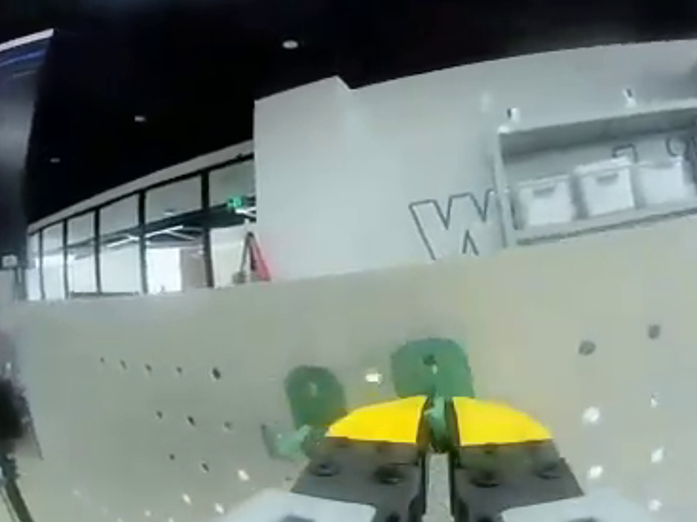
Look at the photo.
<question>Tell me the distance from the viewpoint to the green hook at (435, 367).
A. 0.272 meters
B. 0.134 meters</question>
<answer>B</answer>
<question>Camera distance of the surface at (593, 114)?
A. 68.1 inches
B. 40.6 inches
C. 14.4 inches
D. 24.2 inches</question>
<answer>A</answer>
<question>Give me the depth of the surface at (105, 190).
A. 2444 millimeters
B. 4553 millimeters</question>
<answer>B</answer>
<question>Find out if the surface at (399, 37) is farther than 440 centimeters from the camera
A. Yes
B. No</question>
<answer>B</answer>
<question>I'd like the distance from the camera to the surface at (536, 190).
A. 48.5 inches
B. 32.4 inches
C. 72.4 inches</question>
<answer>C</answer>
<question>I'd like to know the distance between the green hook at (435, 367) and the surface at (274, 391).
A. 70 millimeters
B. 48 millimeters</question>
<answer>A</answer>
